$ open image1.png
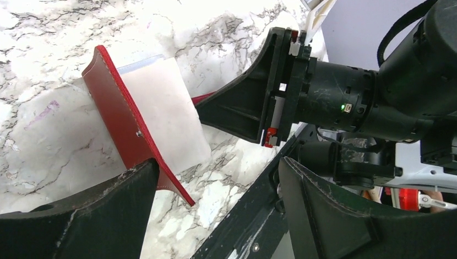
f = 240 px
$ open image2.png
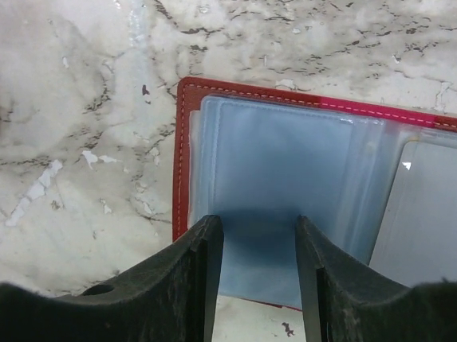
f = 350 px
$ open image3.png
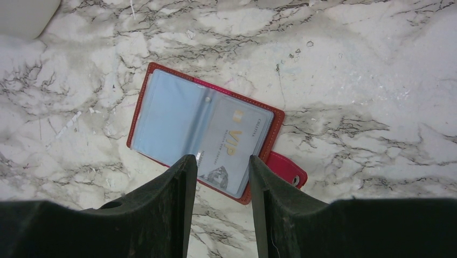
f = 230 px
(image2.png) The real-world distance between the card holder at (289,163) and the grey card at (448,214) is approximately 7 centimeters.
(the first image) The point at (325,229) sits 8 centimeters from the camera.
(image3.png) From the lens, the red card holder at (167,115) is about 25 centimeters away.
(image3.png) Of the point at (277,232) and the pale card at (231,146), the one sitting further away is the pale card at (231,146).
